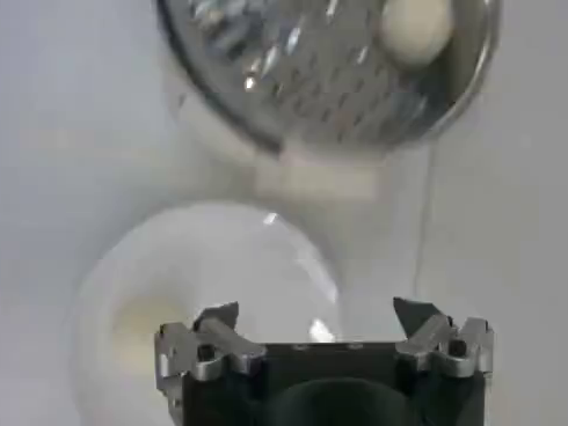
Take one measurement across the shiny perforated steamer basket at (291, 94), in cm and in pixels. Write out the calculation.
Physical span: about 33.0 cm
Opposite edges: (168, 94), (475, 94)
Apparent span = 475 - 168 = 307 px
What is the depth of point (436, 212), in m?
0.574
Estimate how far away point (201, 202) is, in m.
0.448
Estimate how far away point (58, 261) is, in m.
0.393
